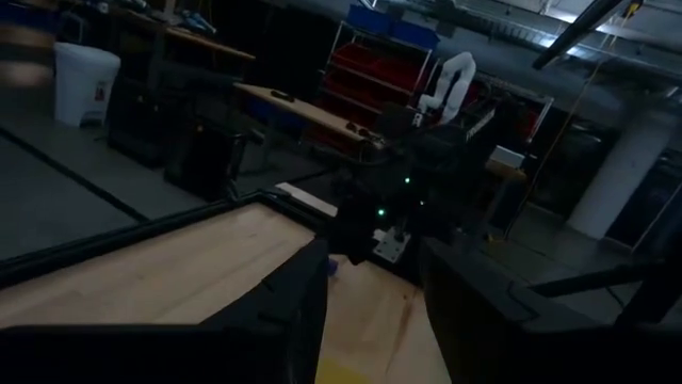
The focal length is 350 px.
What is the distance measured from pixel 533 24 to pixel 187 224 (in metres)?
4.630

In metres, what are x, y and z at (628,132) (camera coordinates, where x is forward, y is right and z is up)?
(4.060, 3.392, 0.743)

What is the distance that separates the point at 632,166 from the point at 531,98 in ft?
4.712

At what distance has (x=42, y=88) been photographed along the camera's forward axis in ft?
11.368

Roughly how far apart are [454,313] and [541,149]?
15.919ft

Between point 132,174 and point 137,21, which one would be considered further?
point 137,21

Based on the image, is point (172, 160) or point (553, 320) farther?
point (172, 160)

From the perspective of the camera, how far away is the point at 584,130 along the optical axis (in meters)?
4.179

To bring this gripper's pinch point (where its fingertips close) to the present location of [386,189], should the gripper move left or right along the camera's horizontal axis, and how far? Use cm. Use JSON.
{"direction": "right", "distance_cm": 4.8}

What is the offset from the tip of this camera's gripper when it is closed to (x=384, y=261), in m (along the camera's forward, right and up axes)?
(0.597, 0.074, -0.117)

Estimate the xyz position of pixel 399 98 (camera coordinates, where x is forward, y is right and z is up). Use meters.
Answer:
(4.013, 0.650, 1.123)

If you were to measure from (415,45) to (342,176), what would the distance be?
12.552 feet

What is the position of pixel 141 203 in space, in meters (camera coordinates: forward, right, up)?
(2.230, -1.315, -0.052)

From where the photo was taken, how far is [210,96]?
145.96 inches

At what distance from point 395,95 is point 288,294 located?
4.172 meters

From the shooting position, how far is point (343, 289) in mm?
586

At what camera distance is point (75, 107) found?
2.886m

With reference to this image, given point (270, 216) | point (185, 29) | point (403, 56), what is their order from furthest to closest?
point (403, 56)
point (185, 29)
point (270, 216)

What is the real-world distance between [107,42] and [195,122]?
1.624 meters

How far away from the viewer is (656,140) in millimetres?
3970

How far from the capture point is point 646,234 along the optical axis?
4.175 m

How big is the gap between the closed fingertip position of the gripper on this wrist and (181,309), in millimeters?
392

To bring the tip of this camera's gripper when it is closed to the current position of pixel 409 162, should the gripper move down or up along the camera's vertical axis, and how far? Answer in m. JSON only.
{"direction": "up", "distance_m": 0.063}

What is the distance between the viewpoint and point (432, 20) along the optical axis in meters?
4.391

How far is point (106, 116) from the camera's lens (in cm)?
309.5

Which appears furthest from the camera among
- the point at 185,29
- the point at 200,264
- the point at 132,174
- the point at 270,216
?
the point at 185,29
